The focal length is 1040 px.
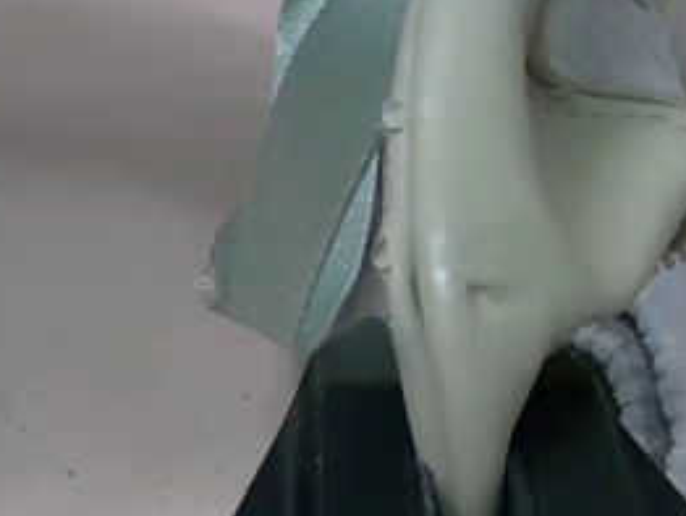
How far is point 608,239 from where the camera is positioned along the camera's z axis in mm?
74

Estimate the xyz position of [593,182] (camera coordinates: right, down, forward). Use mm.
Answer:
(18, -6, 76)

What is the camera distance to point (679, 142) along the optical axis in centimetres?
7.8

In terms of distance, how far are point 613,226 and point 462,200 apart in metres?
0.01

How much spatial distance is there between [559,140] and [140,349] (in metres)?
0.17

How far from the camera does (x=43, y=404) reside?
21.8cm

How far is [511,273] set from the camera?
0.225 feet

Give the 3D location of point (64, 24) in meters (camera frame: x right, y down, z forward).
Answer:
(-0.081, -0.068, 0.299)

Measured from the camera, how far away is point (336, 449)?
0.216ft

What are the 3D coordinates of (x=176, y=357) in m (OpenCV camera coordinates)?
(-0.037, 0.022, 0.228)

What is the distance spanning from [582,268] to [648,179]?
0.01m

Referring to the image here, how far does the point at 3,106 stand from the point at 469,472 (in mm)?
237

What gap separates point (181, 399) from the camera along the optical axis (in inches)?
8.71

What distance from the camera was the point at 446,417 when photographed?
6.7 centimetres

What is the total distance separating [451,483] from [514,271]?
0.047 ft

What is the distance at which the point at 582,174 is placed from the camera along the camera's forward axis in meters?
0.08

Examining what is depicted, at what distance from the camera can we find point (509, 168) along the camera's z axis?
70 mm
